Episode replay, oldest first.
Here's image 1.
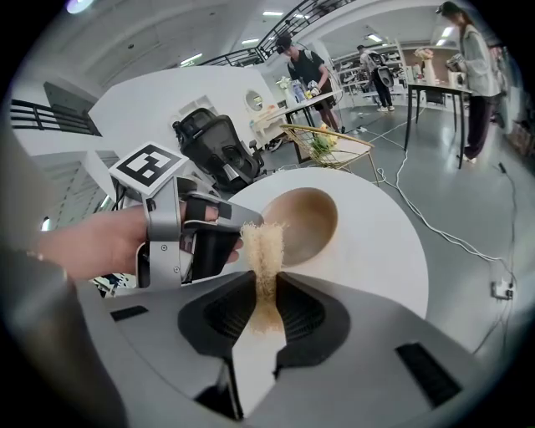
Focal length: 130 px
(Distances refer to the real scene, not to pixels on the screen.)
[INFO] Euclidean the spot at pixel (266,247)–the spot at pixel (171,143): 318.9 centimetres
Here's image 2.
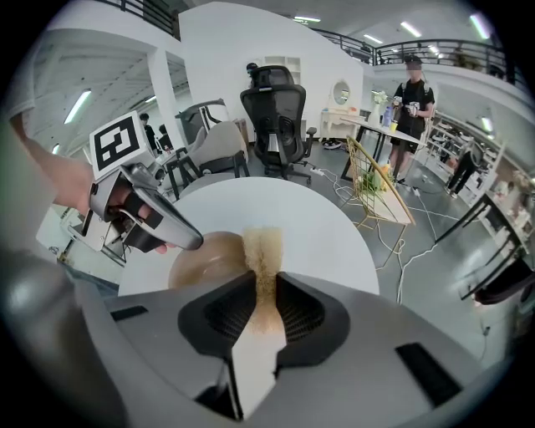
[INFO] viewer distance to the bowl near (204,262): 16.1 centimetres
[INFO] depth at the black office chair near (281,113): 83.5 centimetres
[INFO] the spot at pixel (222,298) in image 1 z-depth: 6.4 centimetres
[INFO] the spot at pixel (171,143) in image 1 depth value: 207.7 centimetres
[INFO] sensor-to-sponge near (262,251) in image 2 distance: 10.3 centimetres
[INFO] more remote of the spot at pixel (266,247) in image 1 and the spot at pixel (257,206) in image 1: the spot at pixel (257,206) in image 1
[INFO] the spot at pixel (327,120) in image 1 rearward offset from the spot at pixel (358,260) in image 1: 134.5 centimetres
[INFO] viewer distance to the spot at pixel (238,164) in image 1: 114.4 centimetres
